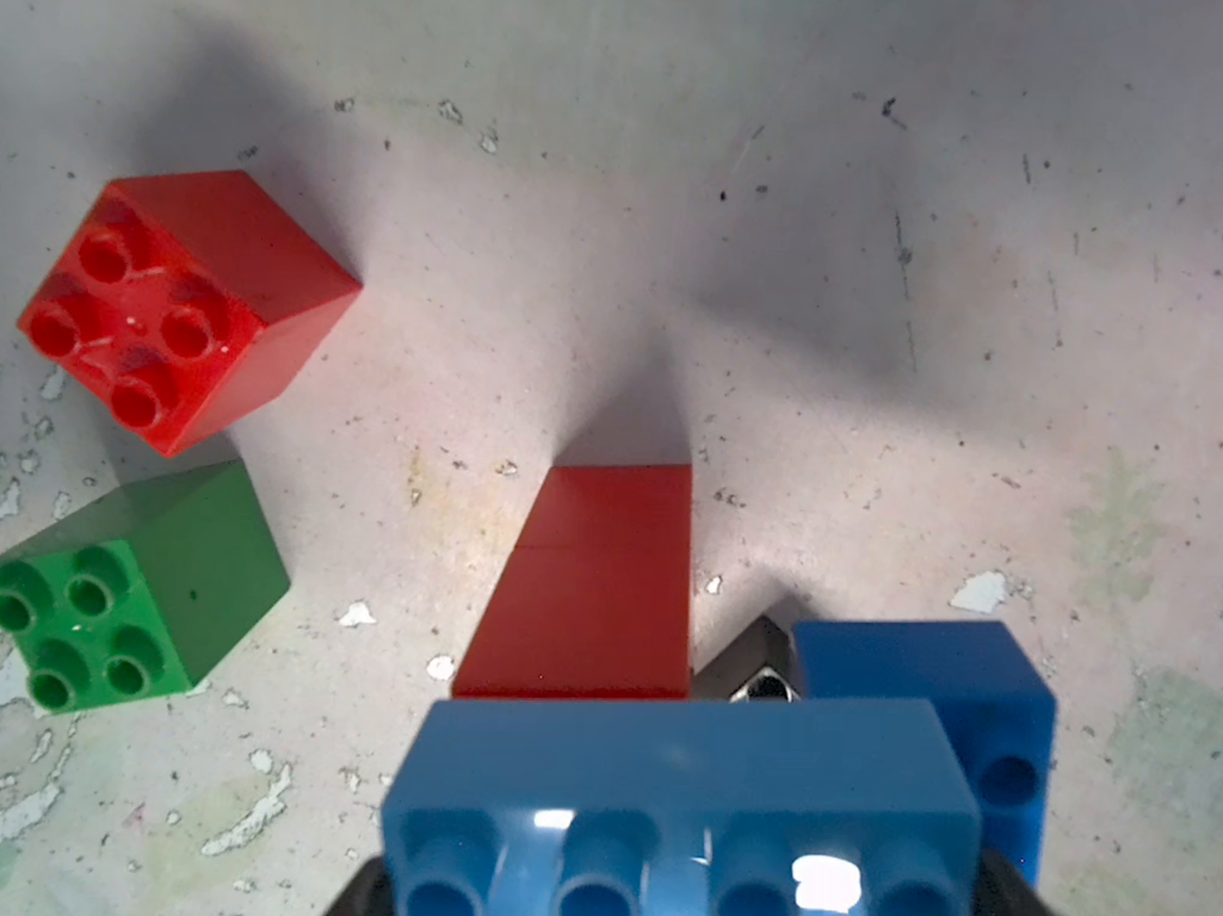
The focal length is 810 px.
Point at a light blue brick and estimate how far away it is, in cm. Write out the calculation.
Location: (599, 837)
Endpoints: (396, 888), (971, 888)
Apparent span = 971 - 396 = 575 px
Actual span ≈ 5.4 cm
Depth = focal length × actual span / apparent span = 810 × 5.4 / 575 = 7.6 cm
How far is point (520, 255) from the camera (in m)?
0.171
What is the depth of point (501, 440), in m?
0.183
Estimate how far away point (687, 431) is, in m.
0.179
